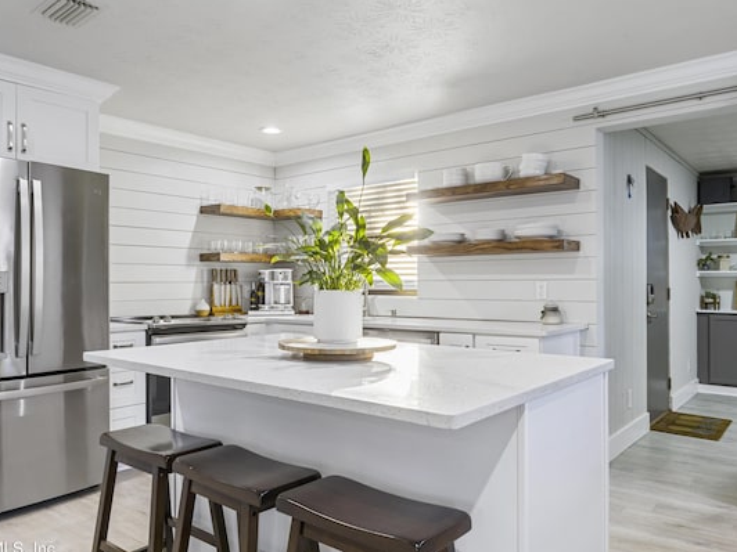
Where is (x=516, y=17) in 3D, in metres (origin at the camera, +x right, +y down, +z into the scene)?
(0.67, -1.18, 2.79)

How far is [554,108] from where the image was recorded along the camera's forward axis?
3.98m

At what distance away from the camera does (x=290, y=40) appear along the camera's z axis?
3.02 meters

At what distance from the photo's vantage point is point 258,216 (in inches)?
206

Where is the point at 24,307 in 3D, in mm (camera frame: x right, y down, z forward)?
(-1825, 169, 3126)

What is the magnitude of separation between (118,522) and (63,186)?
1844 mm

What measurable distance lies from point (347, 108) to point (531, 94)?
48.3 inches

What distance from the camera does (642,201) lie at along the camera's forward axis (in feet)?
16.0

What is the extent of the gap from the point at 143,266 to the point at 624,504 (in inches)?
143

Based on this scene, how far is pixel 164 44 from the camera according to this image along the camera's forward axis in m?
3.04

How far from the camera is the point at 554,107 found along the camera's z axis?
3.98m

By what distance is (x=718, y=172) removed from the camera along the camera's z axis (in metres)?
6.81

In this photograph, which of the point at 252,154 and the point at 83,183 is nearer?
the point at 83,183

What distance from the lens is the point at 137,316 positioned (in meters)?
4.56

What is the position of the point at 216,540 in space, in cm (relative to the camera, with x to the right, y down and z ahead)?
(-55, 96, 216)

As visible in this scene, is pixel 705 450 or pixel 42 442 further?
pixel 705 450

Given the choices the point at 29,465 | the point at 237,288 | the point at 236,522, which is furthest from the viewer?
the point at 237,288

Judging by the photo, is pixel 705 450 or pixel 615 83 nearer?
pixel 615 83

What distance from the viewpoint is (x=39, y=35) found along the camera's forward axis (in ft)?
9.56

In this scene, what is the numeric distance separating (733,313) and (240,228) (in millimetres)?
5300

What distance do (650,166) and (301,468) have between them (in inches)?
174

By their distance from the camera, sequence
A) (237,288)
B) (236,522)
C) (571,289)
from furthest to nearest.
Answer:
1. (237,288)
2. (571,289)
3. (236,522)

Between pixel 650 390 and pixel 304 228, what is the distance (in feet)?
13.2
